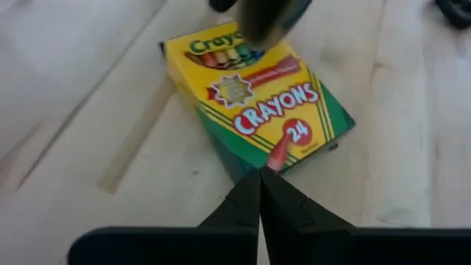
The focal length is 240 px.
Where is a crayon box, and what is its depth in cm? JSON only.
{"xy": [257, 98], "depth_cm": 12.8}
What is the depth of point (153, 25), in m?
0.176
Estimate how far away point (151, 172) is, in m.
0.131
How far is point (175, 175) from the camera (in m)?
0.132
